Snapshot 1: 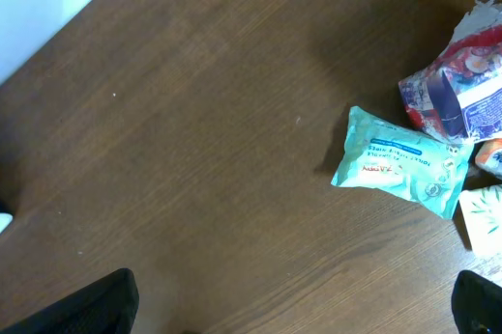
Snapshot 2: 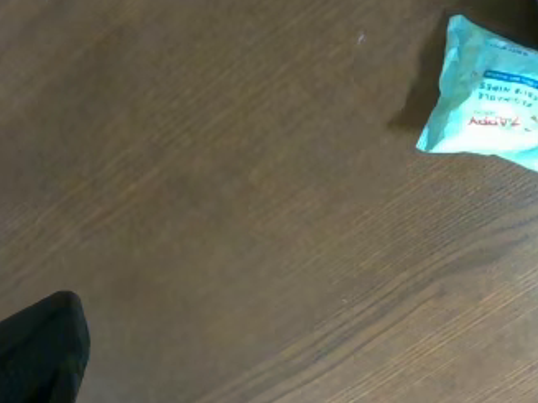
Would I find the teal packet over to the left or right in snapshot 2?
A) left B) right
B) right

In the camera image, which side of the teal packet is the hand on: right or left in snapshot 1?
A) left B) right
A) left

